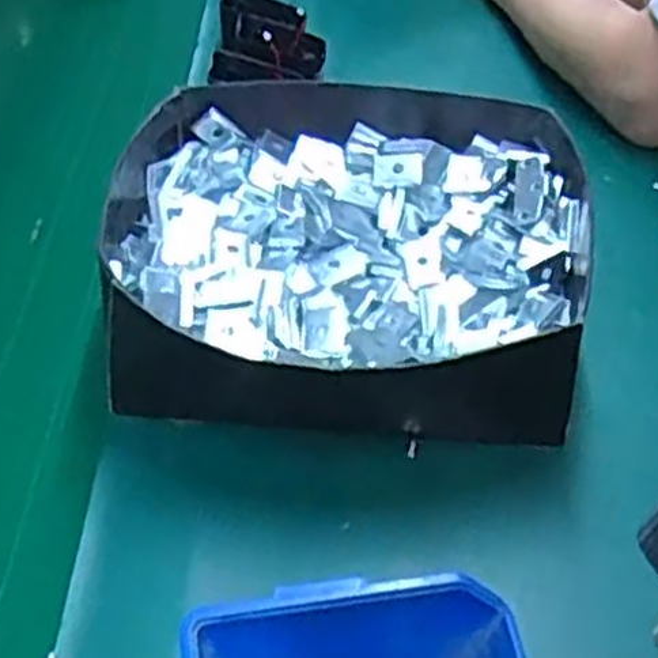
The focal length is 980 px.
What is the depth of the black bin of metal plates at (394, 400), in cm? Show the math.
Edges: (109, 193), (587, 193)
Actual span: about 25.9 cm
Span in the image = 587 - 109 = 478 px
Distance from the camera = focal length * actual span / span in the image = 980 * 25.9 / 478 = 53.1 cm
